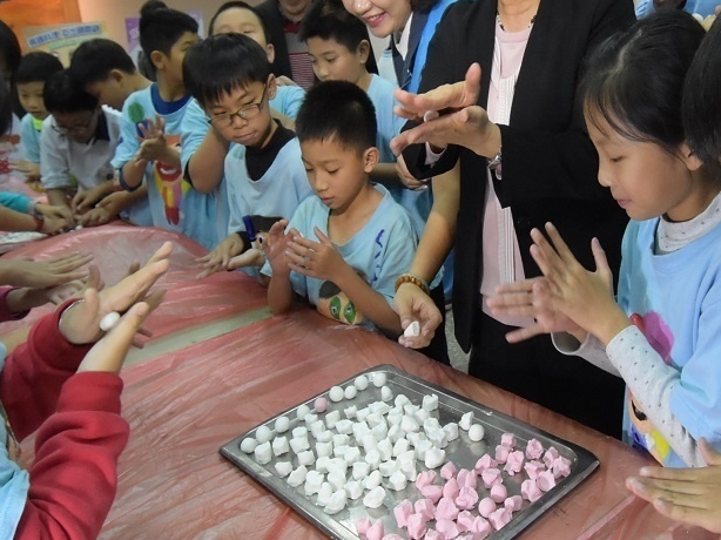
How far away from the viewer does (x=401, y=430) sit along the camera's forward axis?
4.08 ft

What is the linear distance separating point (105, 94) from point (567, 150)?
262 centimetres

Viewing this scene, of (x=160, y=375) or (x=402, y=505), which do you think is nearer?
(x=402, y=505)

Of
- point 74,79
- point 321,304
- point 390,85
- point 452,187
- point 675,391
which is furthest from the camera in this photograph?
point 74,79

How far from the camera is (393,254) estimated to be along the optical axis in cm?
181

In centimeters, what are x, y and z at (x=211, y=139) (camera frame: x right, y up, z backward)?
(-47, 43, -252)

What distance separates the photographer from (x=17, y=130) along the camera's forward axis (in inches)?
173

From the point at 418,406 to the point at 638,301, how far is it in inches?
16.6

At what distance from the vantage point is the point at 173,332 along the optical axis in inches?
76.0

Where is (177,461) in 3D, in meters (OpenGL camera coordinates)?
(-0.29, -0.31, -1.34)

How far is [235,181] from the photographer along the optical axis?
7.81ft

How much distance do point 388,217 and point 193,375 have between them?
55 cm

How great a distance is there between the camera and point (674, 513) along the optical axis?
759 mm

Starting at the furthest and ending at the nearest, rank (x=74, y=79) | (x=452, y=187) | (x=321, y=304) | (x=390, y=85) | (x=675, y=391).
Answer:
(x=74, y=79)
(x=390, y=85)
(x=321, y=304)
(x=452, y=187)
(x=675, y=391)

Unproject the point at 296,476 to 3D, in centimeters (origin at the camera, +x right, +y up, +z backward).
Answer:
(-9, -31, -120)

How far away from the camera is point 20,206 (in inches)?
135

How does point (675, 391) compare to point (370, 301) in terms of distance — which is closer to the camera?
point (675, 391)

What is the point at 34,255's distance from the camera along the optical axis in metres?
2.93

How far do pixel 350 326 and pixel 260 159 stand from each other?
0.75m

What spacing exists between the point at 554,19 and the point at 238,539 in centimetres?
96

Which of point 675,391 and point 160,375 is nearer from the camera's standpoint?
point 675,391

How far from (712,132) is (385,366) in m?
0.88

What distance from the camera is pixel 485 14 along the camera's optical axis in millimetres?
1405
